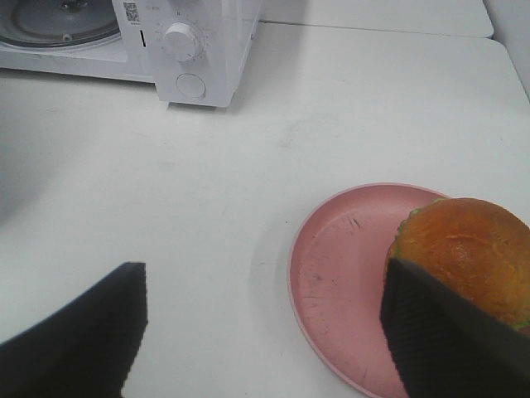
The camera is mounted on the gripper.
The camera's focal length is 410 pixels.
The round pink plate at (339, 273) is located 27.9 cm from the end effector's fingertips.
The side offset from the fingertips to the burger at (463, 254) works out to 13.7 cm right.
